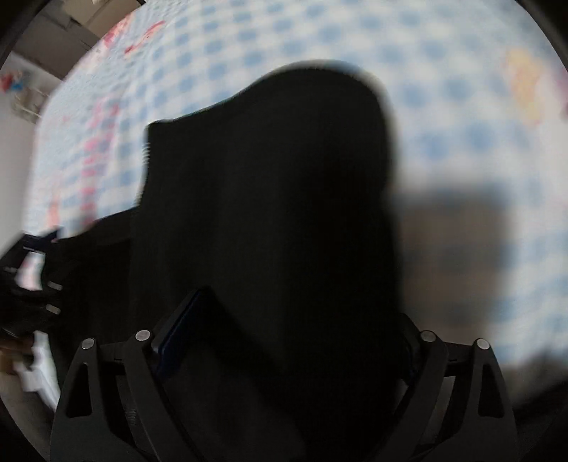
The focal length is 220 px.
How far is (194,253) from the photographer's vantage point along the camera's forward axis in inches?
4.61

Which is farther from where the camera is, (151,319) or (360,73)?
(151,319)

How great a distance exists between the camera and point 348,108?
9.0 centimetres

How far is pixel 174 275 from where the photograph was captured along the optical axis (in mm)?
122

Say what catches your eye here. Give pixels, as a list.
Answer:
- black garment (270,213)

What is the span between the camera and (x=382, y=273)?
8.9cm

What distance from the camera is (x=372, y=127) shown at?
0.291 feet

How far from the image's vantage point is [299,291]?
0.09 metres

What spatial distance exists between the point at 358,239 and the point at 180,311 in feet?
0.28

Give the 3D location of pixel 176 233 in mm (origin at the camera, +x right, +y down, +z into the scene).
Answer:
(-62, -2, 121)

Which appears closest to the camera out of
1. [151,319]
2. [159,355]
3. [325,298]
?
[159,355]

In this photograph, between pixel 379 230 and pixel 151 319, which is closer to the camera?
pixel 379 230

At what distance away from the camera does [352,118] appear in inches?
3.55

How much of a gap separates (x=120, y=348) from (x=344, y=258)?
4.11 inches

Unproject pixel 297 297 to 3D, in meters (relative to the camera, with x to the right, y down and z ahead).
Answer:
(0.007, 0.026, 0.090)

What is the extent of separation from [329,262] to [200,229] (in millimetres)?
71

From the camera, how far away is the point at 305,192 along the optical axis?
9.1 cm

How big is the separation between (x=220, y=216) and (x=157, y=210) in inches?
2.18
